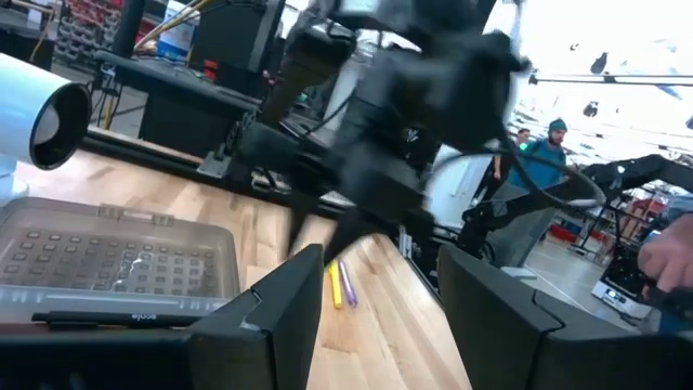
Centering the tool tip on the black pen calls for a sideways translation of 24 centimetres left.
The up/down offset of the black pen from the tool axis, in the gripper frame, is 13 centimetres down.
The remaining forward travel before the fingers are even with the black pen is 13 centimetres.
